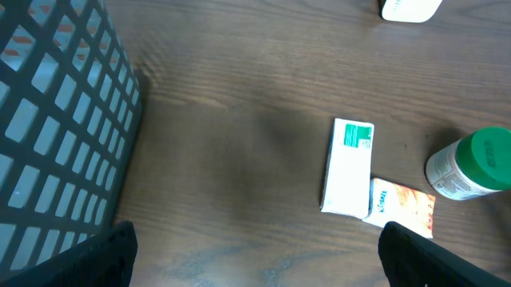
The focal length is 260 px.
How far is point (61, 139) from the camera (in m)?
0.193
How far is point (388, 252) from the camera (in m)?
0.091
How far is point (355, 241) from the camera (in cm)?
30.8
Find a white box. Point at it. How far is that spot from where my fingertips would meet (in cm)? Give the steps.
Where the fingertips would meet: pixel (254, 235), depth ≈ 9.5 cm
White box: pixel (345, 200), depth ≈ 30.1 cm
Forward = object depth - fingertip depth = 30.1 - 9.5 = 20.6 cm
Right of the fingertips ≈ 10.3 cm
Down from the fingertips ≈ 3.2 cm
Straight-line distance = √(forward² + right² + down²) = √(20.6² + 10.3² + 3.2²) = 23.3 cm
